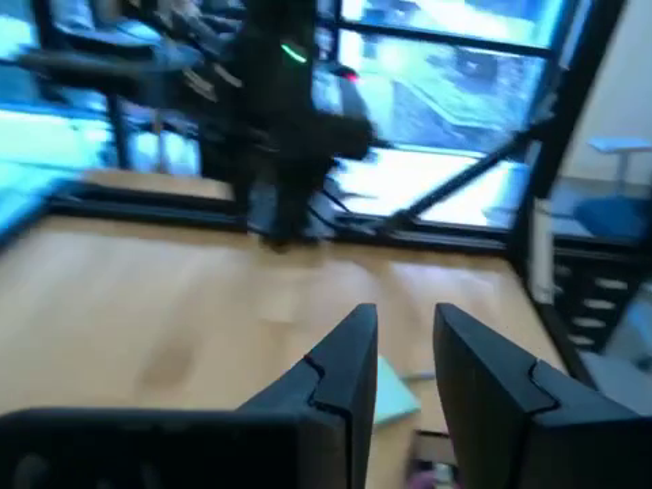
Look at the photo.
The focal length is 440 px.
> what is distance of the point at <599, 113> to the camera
Around 2.721 m.
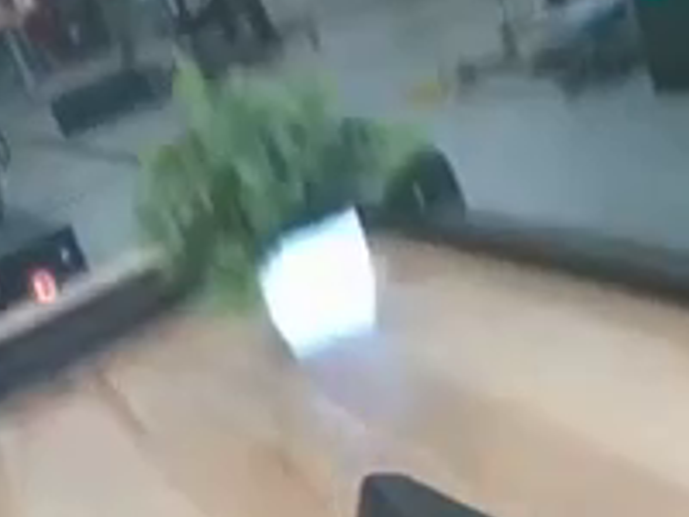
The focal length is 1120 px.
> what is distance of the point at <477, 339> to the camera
Around 0.601 m.
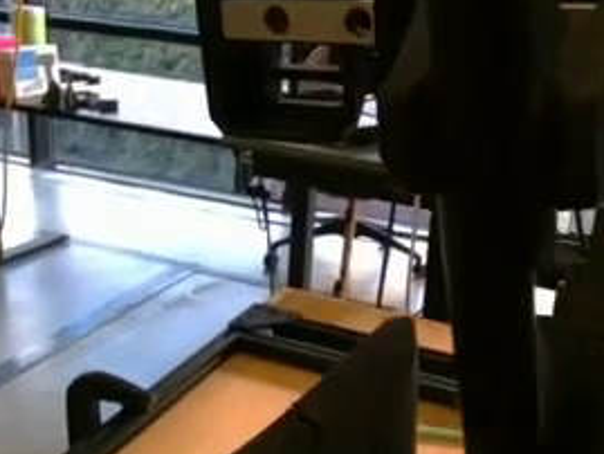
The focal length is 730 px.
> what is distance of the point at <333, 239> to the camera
Around 3.171 m.
